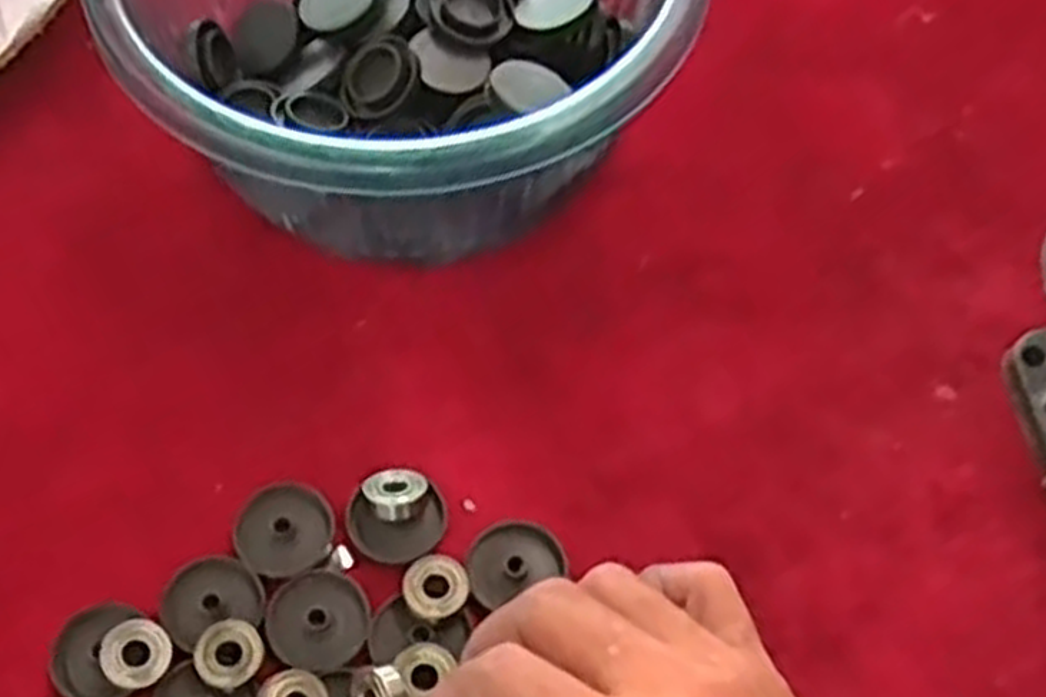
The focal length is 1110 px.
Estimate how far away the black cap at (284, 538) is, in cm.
37.3
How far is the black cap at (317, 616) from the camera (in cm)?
36.0
